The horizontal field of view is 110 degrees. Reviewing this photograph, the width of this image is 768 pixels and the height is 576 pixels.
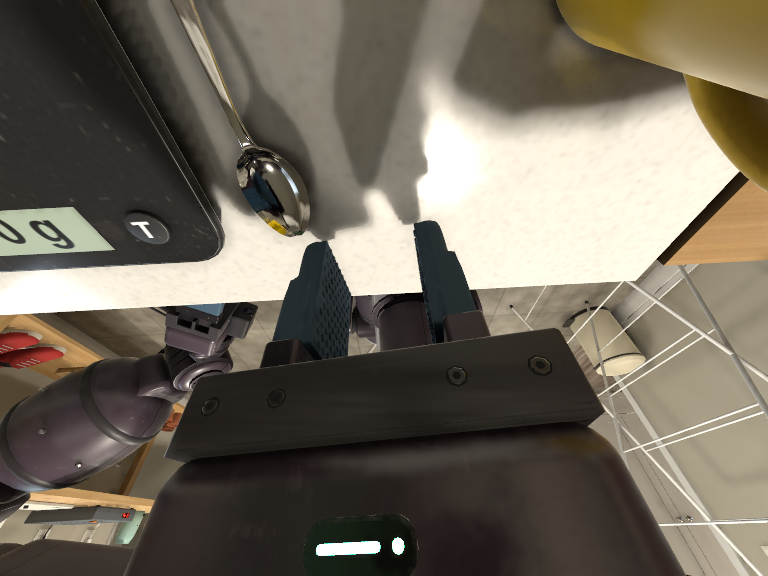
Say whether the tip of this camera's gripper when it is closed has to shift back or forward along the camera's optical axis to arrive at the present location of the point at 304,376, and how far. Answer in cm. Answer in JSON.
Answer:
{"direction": "back", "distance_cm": 6.2}

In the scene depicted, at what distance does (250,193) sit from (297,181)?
2.3 centimetres

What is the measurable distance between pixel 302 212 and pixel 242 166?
3.2 centimetres

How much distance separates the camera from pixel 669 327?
147.6 cm

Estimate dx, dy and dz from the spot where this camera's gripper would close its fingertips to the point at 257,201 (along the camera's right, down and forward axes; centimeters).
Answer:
(-5.9, -3.0, 0.1)

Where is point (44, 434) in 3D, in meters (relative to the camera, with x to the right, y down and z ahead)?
(-0.355, 0.153, 0.284)

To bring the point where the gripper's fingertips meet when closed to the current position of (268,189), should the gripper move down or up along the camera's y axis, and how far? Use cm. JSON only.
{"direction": "up", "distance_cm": 3.6}

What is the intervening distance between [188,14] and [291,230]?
82 millimetres

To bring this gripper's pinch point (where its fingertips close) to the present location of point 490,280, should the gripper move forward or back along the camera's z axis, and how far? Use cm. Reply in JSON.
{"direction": "forward", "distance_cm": 6.1}

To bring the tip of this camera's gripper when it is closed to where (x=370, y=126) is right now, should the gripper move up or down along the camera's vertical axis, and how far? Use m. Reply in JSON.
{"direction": "up", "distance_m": 0.057}

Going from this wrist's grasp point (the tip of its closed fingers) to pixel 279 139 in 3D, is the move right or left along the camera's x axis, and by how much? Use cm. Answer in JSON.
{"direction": "left", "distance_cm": 4.3}

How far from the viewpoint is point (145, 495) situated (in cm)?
212.1

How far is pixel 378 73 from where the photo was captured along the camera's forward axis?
0.103 m

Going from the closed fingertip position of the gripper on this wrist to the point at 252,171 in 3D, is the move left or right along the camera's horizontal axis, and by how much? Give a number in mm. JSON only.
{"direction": "left", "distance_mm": 57}

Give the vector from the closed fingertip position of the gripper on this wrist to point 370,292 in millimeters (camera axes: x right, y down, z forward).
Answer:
(-7, 15, 65)

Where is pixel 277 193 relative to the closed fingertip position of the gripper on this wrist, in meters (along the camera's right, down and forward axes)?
(-0.050, -0.035, 0.003)

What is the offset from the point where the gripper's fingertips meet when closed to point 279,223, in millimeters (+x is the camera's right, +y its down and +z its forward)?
(-52, -21, 10)

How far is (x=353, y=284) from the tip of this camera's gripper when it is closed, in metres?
0.061

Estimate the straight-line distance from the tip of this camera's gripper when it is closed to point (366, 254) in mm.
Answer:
40

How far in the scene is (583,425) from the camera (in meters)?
0.052
